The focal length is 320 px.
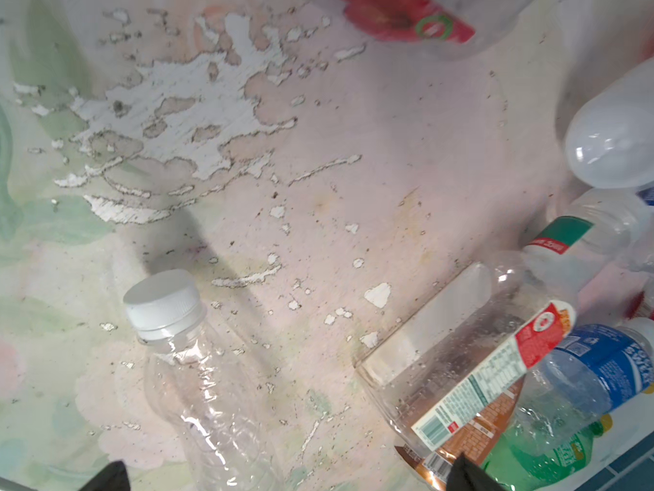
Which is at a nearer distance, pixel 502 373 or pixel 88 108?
pixel 88 108

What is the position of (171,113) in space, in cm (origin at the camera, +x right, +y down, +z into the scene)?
(-6.9, -5.3, 14.2)

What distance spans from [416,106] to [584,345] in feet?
0.86

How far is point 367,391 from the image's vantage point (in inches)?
10.03

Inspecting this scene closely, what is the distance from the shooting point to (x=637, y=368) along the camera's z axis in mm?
298

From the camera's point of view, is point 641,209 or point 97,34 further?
point 641,209

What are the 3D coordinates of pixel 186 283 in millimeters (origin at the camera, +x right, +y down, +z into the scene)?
(-63, 16, 138)

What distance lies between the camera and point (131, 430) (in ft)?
0.60

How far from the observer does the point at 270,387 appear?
21.7cm

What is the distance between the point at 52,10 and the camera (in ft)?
0.38

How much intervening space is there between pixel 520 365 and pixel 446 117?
15.2 centimetres

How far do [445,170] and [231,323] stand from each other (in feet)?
0.52

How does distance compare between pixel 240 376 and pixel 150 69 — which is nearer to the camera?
pixel 150 69

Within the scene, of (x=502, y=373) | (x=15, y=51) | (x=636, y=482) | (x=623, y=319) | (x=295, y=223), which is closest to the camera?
(x=15, y=51)

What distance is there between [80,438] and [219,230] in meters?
0.15

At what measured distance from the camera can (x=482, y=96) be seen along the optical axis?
207mm

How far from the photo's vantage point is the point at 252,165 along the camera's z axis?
0.16 m

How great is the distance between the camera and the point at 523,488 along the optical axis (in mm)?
320

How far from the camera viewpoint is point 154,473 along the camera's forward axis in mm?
202

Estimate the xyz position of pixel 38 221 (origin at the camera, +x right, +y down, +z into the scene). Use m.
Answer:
(-0.128, -0.010, 0.131)

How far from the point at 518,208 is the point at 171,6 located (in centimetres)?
23.9

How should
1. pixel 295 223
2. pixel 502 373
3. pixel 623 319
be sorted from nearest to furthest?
pixel 295 223 < pixel 502 373 < pixel 623 319

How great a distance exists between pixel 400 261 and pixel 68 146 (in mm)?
191
